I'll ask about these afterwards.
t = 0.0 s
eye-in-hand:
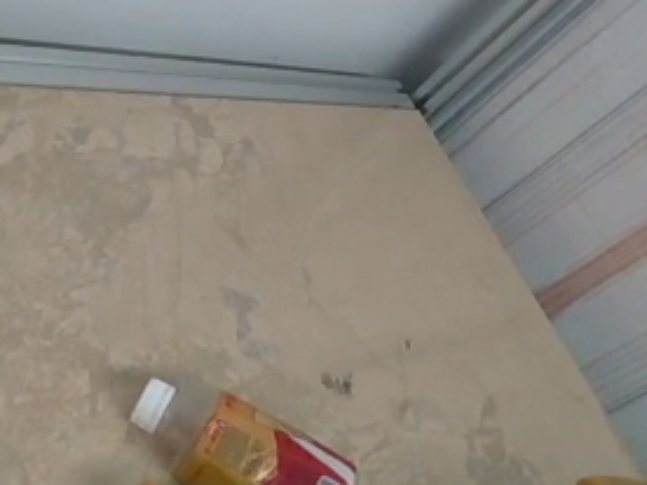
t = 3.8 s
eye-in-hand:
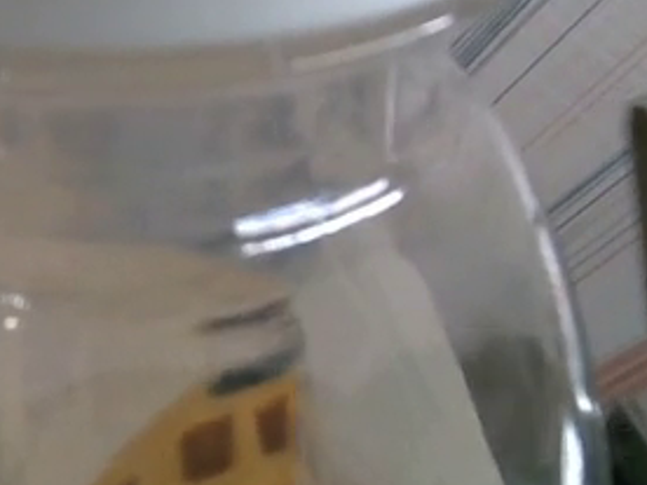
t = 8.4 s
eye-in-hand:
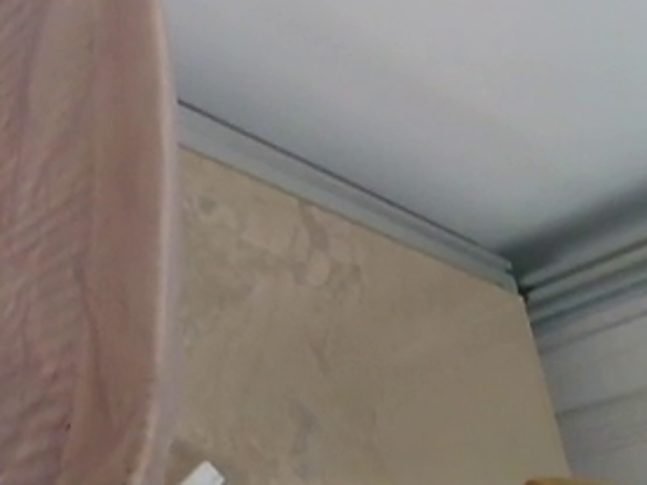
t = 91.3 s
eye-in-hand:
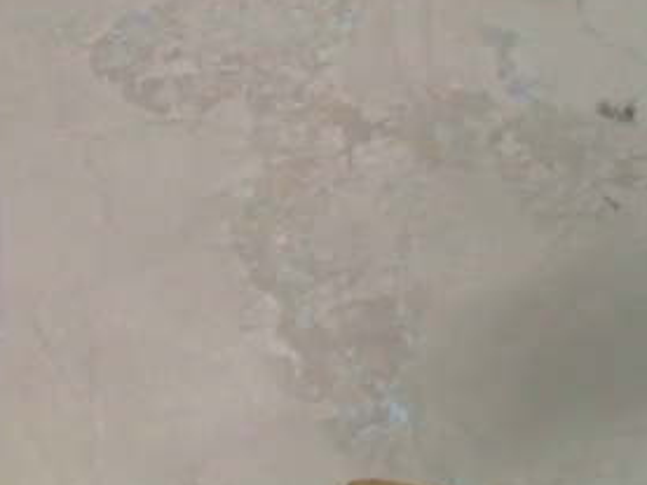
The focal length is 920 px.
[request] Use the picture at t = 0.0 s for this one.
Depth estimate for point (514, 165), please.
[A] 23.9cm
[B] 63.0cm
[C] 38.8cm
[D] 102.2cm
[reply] D
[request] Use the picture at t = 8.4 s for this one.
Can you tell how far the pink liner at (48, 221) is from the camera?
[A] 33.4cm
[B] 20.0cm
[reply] B
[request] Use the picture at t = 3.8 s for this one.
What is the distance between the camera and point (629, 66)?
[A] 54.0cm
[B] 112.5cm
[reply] A
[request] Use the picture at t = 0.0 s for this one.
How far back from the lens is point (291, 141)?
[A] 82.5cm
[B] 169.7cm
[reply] A
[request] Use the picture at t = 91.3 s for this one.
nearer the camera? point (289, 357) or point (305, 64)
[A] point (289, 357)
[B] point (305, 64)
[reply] A
